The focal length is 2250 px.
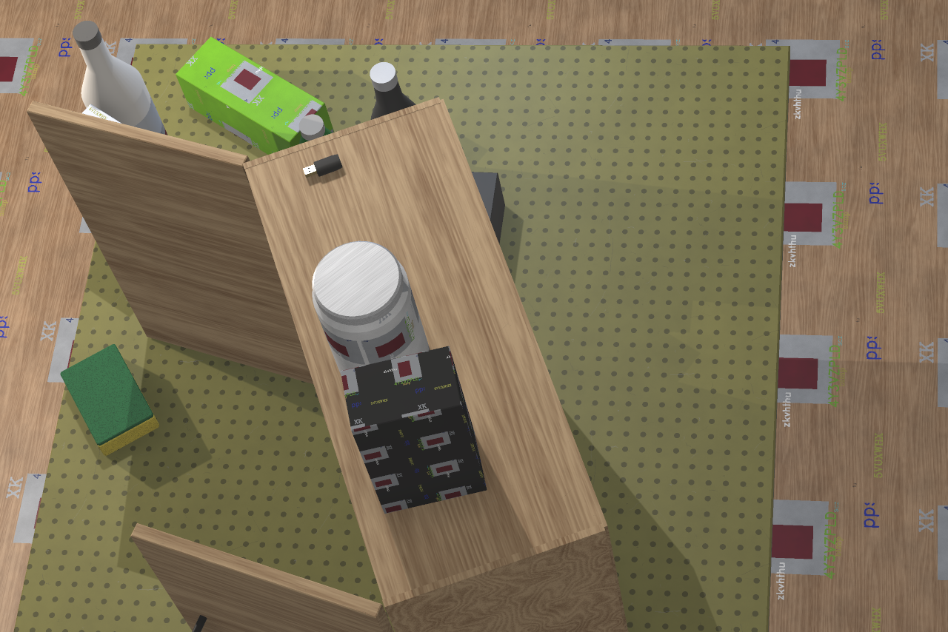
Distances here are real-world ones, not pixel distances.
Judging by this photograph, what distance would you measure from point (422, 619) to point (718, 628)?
0.528m

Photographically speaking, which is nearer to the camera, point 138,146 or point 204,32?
point 138,146

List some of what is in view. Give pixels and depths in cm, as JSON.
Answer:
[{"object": "plug", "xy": [324, 166], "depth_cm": 221.4}]

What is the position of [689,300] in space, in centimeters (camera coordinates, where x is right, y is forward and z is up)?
(25.6, 266.0, 1.8)

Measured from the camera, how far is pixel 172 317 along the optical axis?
104.20 inches

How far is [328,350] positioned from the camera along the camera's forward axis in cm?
212.5

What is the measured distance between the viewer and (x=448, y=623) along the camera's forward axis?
2061 millimetres

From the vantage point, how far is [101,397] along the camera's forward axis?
8.731 ft

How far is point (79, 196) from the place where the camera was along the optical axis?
2.447m

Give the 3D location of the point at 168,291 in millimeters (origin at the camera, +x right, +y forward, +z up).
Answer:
(-352, 2586, 28)

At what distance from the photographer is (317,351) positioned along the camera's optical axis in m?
2.126

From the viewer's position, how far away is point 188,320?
2639 mm

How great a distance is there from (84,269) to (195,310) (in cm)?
110.2

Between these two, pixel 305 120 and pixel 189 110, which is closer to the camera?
pixel 305 120

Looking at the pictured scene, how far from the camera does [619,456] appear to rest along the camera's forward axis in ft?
8.439

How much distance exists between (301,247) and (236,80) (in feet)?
2.234

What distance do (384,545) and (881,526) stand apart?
1.414 meters
